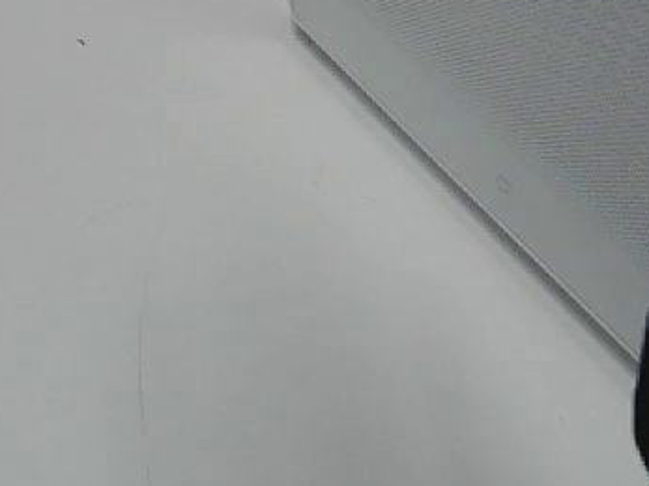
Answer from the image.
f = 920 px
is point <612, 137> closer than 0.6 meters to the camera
yep
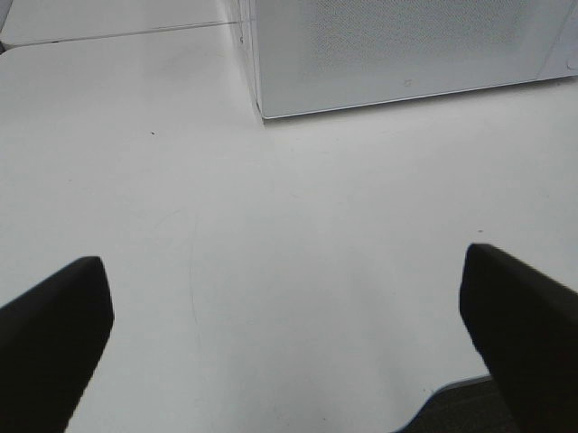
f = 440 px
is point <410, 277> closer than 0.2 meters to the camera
nope
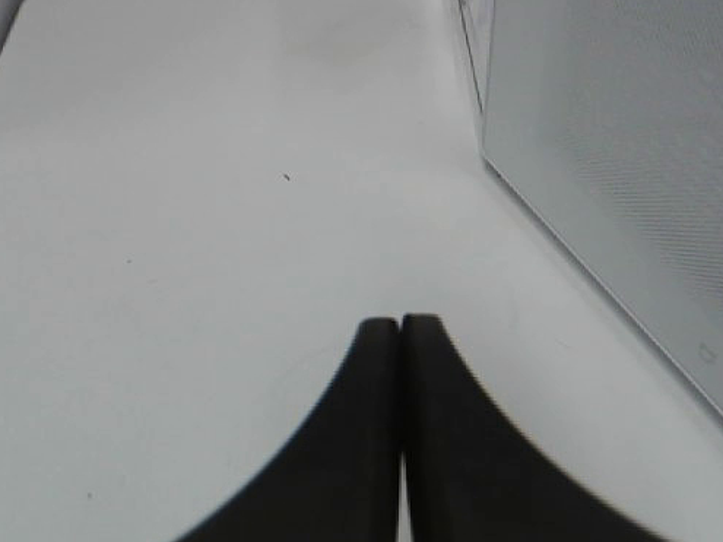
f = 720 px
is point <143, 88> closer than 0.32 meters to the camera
nope
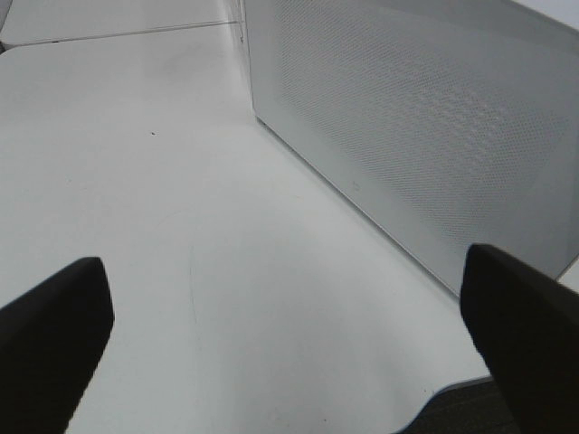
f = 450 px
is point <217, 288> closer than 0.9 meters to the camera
yep
